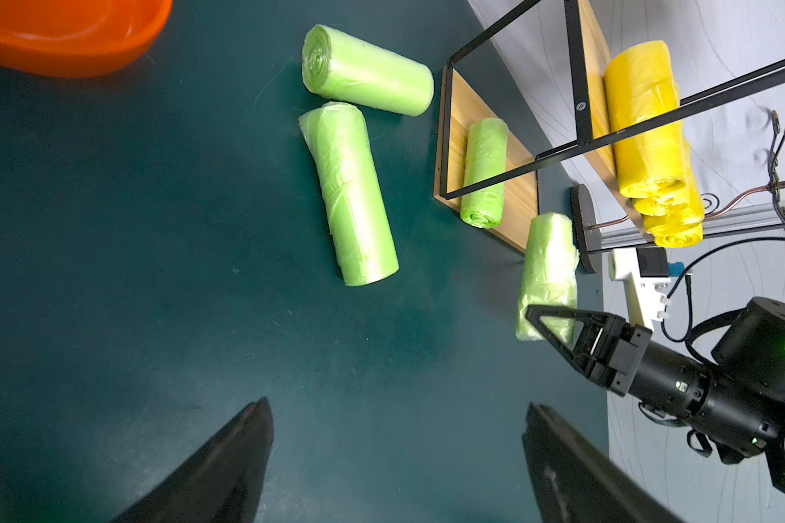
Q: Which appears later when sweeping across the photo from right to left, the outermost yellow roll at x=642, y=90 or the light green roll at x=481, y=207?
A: the light green roll
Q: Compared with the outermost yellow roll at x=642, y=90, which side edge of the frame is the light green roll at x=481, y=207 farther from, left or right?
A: right
